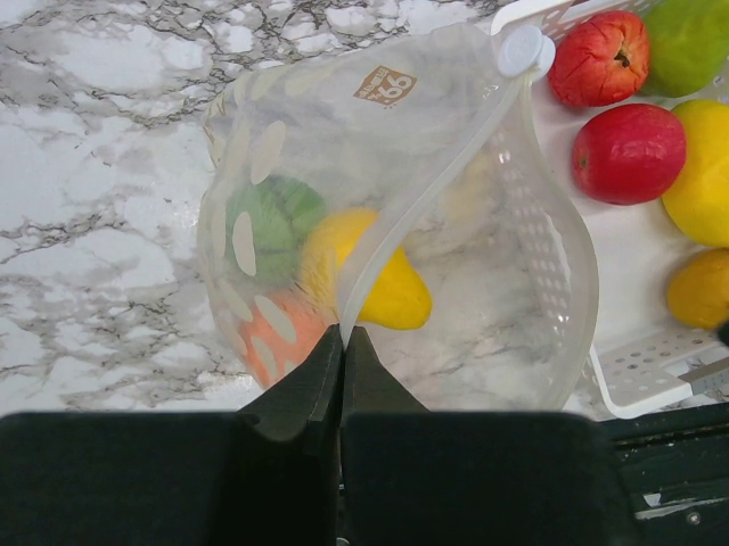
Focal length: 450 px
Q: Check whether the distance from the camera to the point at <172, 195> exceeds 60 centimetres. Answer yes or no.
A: No.
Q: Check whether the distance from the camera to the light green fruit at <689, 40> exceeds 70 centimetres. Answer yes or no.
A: No.
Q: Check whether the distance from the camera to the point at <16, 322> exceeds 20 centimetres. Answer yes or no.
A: Yes.
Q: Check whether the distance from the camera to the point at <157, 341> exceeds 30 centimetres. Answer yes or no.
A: Yes.
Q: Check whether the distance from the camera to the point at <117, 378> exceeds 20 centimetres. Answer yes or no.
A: Yes.
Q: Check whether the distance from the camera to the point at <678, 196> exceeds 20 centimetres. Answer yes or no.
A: Yes.
